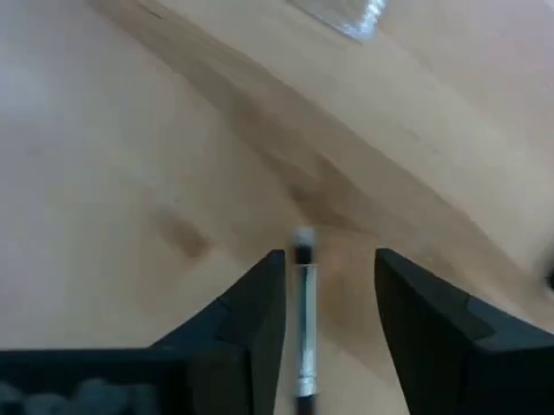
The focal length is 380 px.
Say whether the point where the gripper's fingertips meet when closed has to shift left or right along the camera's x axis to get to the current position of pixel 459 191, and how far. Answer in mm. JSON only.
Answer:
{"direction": "right", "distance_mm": 44}

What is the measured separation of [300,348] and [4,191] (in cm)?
11.1

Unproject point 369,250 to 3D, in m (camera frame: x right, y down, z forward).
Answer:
(0.031, 0.014, 0.124)

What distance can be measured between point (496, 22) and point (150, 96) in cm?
12.0

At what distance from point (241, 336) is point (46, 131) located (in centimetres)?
10.8

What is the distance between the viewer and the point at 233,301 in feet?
0.239

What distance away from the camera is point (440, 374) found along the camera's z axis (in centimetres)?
6.7

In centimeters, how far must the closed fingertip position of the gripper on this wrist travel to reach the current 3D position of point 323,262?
1.6

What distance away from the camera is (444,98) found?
0.123 m

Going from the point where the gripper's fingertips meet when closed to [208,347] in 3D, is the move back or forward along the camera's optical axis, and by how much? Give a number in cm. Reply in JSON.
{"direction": "back", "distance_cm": 5.1}

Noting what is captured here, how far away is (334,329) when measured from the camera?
0.409ft

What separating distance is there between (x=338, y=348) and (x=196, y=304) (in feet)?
0.162

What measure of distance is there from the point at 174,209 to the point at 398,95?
0.084 metres

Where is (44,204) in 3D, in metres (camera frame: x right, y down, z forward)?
(-0.077, -0.001, 0.128)

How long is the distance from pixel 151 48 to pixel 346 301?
0.106 m

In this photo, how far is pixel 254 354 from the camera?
0.203 feet

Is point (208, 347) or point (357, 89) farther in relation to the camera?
point (357, 89)

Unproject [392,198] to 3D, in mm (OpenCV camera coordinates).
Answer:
(39, -3, 124)

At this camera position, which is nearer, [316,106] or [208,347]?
[208,347]

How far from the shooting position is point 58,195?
12.8cm

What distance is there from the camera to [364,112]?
124mm

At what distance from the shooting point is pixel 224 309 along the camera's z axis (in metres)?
0.070

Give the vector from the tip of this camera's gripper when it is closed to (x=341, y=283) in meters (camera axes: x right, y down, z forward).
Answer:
(0.004, 0.008, 0.016)

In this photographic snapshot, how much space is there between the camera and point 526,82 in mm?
121
